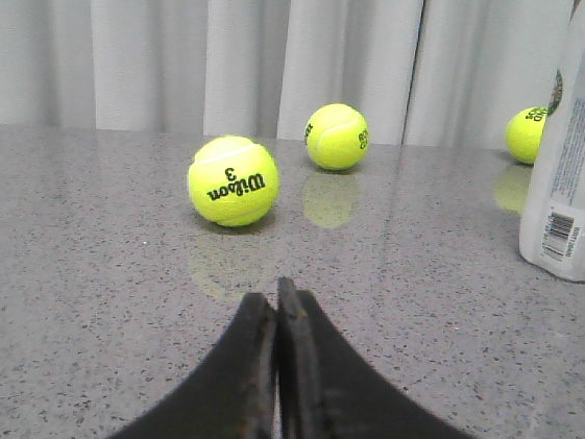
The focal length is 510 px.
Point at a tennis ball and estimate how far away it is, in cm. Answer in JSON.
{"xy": [234, 175], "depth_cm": 35.8}
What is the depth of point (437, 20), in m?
0.60
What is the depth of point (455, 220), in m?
0.42
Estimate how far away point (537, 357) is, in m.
0.26
